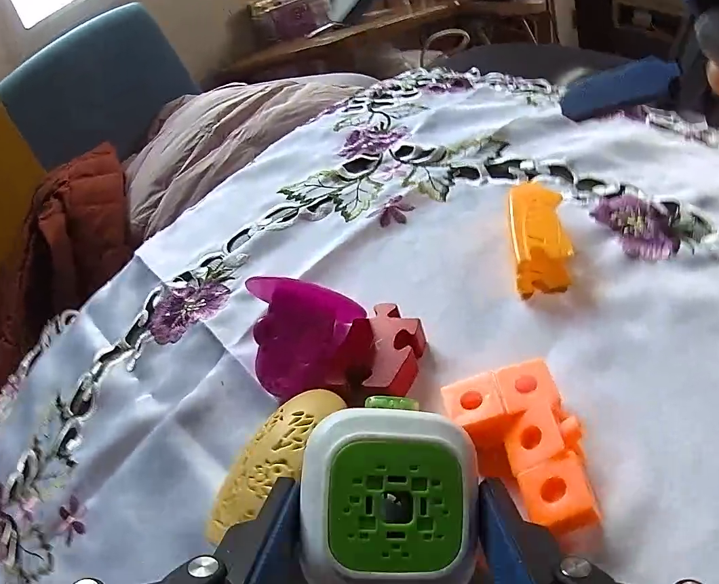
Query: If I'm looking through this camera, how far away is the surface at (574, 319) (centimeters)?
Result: About 16.9cm.
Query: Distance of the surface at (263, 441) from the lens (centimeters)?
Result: About 14.2cm.
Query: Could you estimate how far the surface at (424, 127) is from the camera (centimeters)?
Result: About 35.4cm.
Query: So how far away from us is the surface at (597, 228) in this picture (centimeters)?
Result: About 20.7cm.
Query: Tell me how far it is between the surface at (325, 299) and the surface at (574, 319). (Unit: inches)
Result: About 4.3in.
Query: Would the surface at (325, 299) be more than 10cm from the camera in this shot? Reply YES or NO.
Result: YES.
